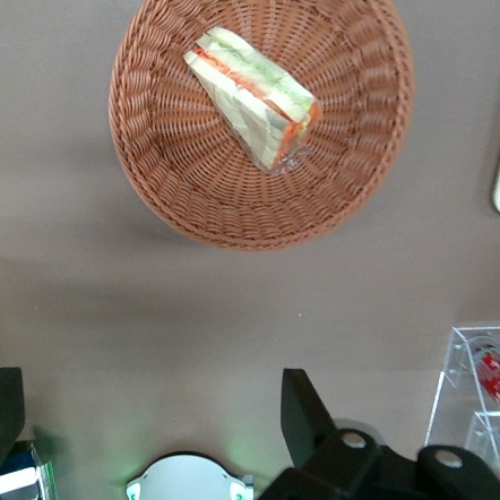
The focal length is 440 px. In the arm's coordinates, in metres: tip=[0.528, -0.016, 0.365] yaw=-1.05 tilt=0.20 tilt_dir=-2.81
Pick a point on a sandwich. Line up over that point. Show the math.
Sandwich: pixel (253, 98)
Going straight down, the gripper lands at: (186, 171)
Offset right in the image ≈ 0.061 m
Offset up in the image ≈ 0.083 m
Image right, in the arm's axes = (cos(yaw), sin(yaw)) = (cos(-1.05), sin(-1.05)) = (0.498, -0.867)
Image up, in the arm's axes = (-sin(yaw), cos(yaw)) = (0.867, 0.498)
Move = offset right × image right + offset up × image up = 0.061 × (0.498, -0.867) + 0.083 × (0.867, 0.498) = (0.102, -0.012) m
Goal = tip + move = (0.528, -0.016) + (0.102, -0.012) = (0.630, -0.028) m
Distance to move = √(0.102² + (-0.012)²) = 0.103 m
Already lined up (within 0.02 m)? 0.103 ≥ 0.02, so no
